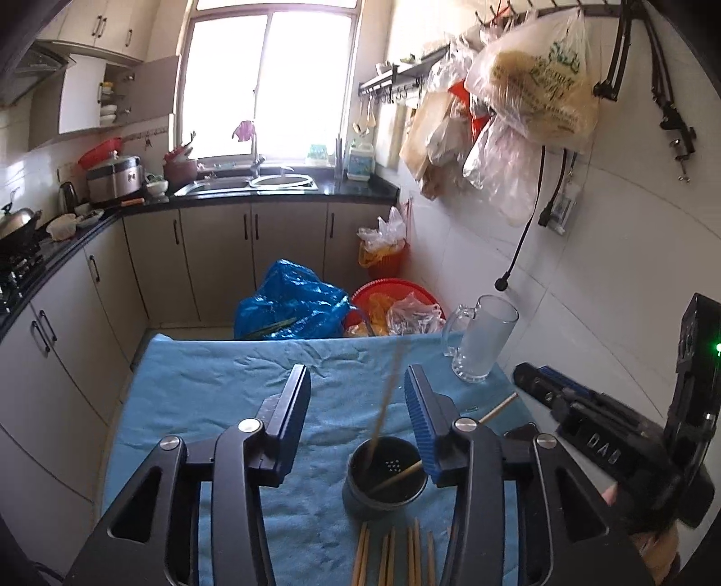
Relative to the camera, the blue cloth located at x=216, y=397 sits at a depth of 37.7 cm.
The dark round utensil holder located at x=384, y=474 has a depth from the camera of 26.0 cm.
In this photo, of the red basin located at x=389, y=290 and the blue bag located at x=293, y=302, the one closer to the camera is the blue bag.
Straight-line distance, pixel x=550, y=112 to the blue bag located at x=293, y=302: 79.7 cm.
In this image, the depth of pixel x=498, y=127 is roughly 45.5 cm.
The range from the camera to pixel x=471, y=234 is 78.7 cm.
Straight-line distance, the blue cloth located at x=216, y=397 to the dark round utensil holder located at x=384, y=474: 28.0 cm.
